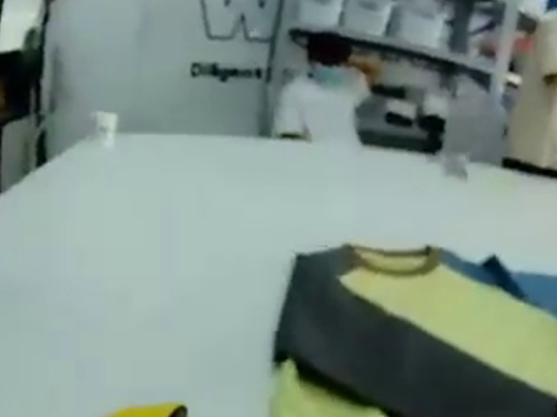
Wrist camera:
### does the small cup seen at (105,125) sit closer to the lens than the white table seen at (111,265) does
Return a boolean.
false

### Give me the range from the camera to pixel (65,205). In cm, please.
I'd say 56.5 centimeters.

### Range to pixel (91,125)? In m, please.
Looks like 2.527 meters.

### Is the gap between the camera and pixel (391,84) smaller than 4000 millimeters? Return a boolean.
true

